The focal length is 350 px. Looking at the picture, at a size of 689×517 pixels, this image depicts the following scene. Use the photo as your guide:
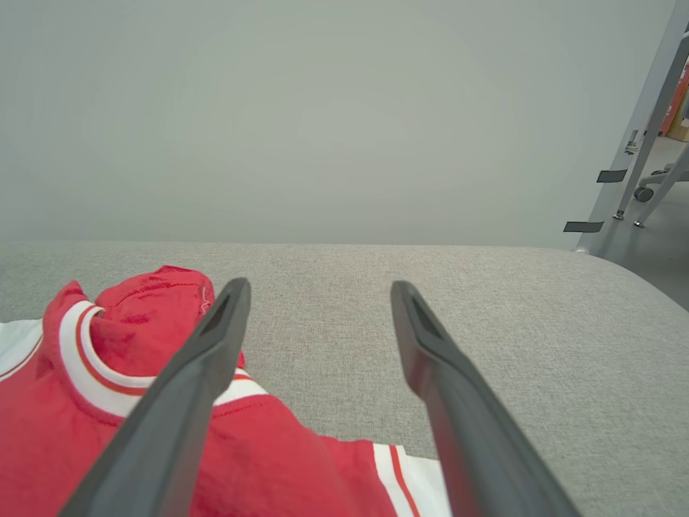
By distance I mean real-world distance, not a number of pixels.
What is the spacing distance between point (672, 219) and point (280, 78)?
1788mm

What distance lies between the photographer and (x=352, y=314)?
0.955ft

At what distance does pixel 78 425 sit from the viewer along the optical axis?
0.480 ft

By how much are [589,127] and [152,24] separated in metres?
0.664

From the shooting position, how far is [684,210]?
5.375 ft

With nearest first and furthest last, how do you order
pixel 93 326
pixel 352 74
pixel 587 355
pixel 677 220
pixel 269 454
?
pixel 269 454 → pixel 93 326 → pixel 587 355 → pixel 352 74 → pixel 677 220

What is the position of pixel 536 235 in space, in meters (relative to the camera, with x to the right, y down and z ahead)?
(0.343, -0.042, 0.667)

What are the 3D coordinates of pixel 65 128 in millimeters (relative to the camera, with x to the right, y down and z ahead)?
(-467, -218, 534)

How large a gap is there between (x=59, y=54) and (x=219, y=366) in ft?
2.155

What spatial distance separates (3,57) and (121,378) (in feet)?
2.117

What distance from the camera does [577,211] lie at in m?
0.643

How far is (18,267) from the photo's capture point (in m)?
0.324

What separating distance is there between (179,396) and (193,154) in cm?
58.2

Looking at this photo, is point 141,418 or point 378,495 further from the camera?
point 378,495

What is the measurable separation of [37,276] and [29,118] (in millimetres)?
399

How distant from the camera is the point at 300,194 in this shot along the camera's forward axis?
0.610 metres

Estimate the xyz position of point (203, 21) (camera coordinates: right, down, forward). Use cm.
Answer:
(-19.6, -33.1, 46.6)

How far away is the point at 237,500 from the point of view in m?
0.122

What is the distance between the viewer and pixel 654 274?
1.181 metres

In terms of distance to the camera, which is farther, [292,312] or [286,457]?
[292,312]

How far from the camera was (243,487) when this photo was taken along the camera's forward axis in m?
0.124

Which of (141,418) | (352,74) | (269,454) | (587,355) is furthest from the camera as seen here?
(352,74)

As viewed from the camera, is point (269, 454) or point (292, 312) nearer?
point (269, 454)
